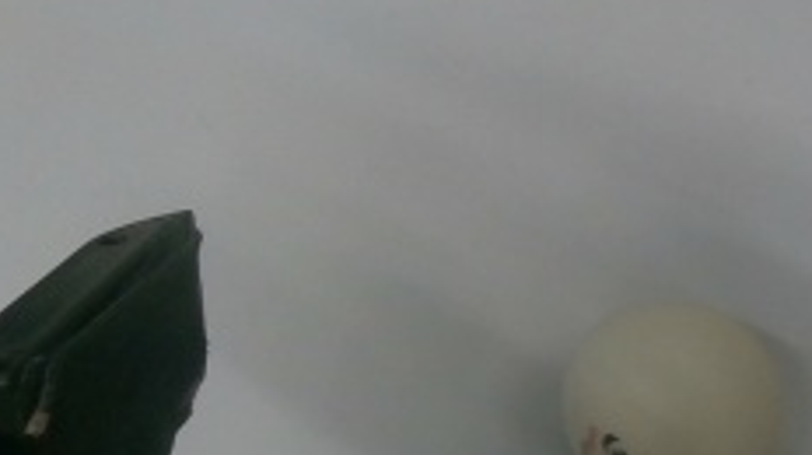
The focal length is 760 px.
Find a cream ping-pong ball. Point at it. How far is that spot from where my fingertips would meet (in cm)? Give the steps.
Where the fingertips would meet: pixel (503, 257), depth ≈ 11.2 cm
Cream ping-pong ball: pixel (673, 414), depth ≈ 12.8 cm
Ahead = object depth - fingertip depth = 12.8 - 11.2 = 1.6 cm
Right of the fingertips ≈ 3.0 cm
Down from the fingertips ≈ 2.8 cm
Distance = √(ahead² + right² + down²) = √(1.6² + 3.0² + 2.8²) = 4.4 cm
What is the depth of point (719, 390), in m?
0.128
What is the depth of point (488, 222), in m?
0.190
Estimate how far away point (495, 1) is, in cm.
22.0
